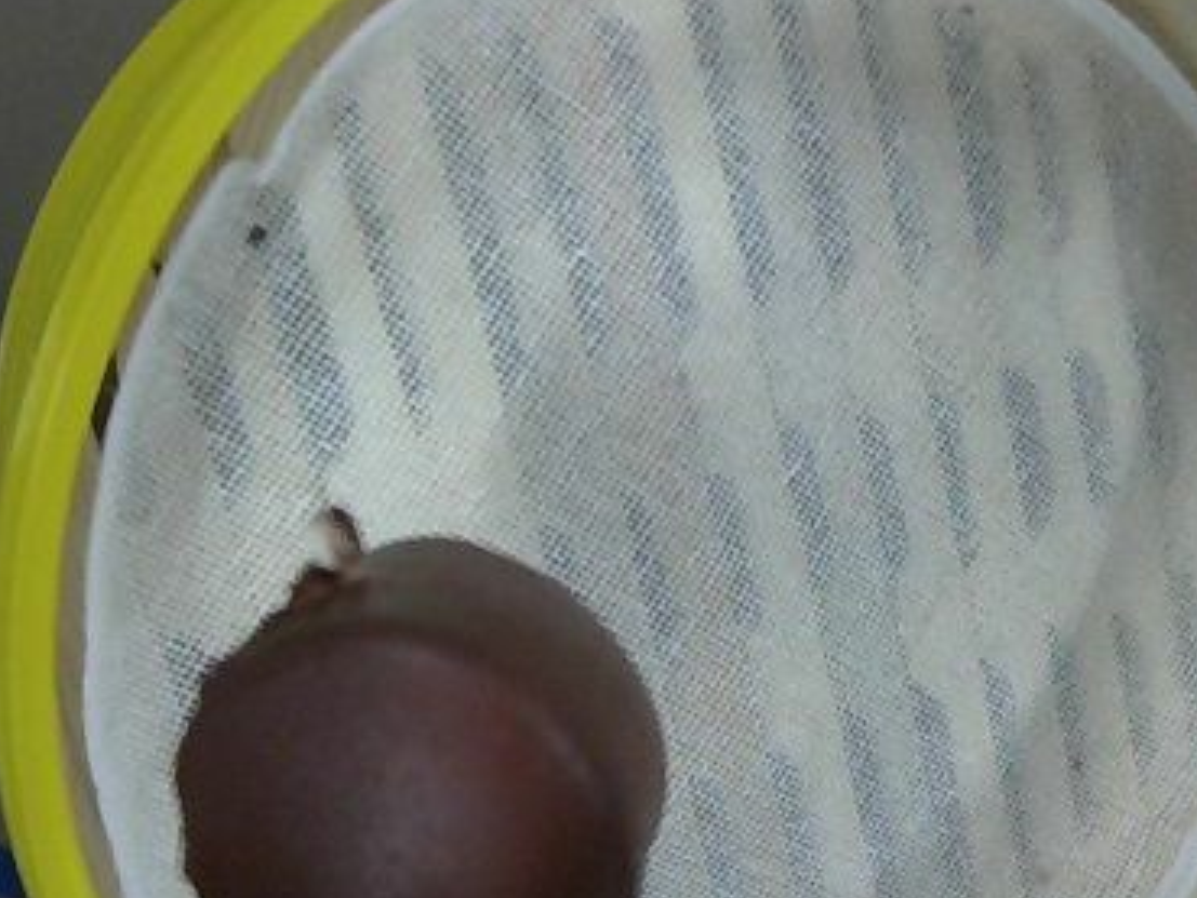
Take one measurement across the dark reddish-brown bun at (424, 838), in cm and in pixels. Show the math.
Real size ≈ 3.8 cm
Opposite edges: (184, 812), (645, 863)
Apparent size = √((645 - 184)² + (863 - 812)²) = 464 px
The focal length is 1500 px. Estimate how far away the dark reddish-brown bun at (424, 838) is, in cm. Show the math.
Depth = focal length · real size / apparent size = 1500 · 3.8 / 464 = 12.3 cm
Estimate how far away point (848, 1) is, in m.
0.234
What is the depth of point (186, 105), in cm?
17.3
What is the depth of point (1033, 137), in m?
0.249
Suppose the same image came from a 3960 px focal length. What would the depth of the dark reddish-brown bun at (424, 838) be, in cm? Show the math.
Depth = focal length · real size / apparent size = 3960 · 3.8 / 464 = 32.4 cm
